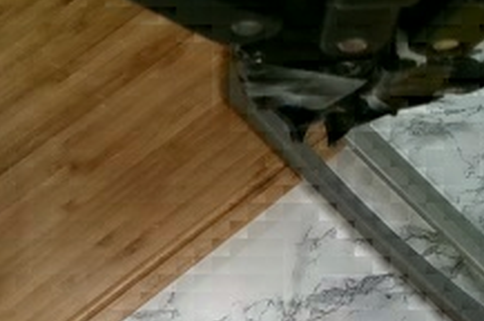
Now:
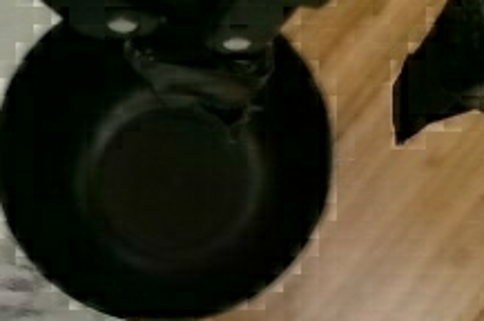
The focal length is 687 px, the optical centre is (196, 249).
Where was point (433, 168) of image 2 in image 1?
[65, 211]
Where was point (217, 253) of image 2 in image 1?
out of view
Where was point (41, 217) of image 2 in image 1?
out of view
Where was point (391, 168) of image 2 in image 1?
[33, 204]
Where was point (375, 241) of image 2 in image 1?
[4, 258]
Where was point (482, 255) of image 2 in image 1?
[83, 286]
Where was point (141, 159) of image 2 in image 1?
out of view
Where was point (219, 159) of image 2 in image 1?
out of view
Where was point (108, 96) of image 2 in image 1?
out of view
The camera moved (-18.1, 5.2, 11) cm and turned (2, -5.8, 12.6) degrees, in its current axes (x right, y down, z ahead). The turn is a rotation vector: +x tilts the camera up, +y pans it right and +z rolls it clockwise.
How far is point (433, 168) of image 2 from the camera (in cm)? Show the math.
Same point in image 1: (65, 211)
Lens distortion: small
Without the rotation = (65, 211) rotated by (-2, 5.8, -12.6) degrees = (133, 257)
Parallax in x = 133 - 433 = -300 px
Pixels from centre = 133 - 196 = -63 px
Depth = (focal length * move right - pixels from centre * move ahead) / parallax = (687 * (-18.1) - (-63) * 11) / (-300) = (-12434.7 - (-693)) / (-300) = -11741.7 / (-300) = 39.1 cm
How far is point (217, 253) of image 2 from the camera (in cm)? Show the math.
Same point in image 1: out of view, so can't triangulate
Estimated depth: about 38.9 cm
